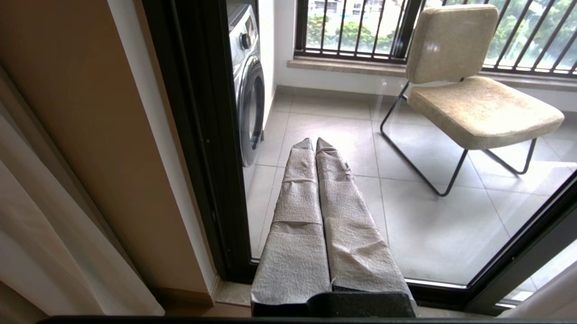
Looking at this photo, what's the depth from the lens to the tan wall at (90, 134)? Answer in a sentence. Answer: I'd estimate 22.9 inches.
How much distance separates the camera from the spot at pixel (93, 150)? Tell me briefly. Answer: 24.1 inches from the camera.
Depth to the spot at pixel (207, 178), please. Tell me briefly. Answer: About 31.6 inches from the camera.
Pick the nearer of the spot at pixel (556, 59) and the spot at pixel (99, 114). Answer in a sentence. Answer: The spot at pixel (99, 114) is nearer.
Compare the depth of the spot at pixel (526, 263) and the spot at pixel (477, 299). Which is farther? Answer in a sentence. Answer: The spot at pixel (477, 299) is further.
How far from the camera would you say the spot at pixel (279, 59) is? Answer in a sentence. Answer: It's roughly 82.4 inches from the lens.
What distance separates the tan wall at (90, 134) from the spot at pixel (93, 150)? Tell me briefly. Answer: Around 1.8 inches, point to point.
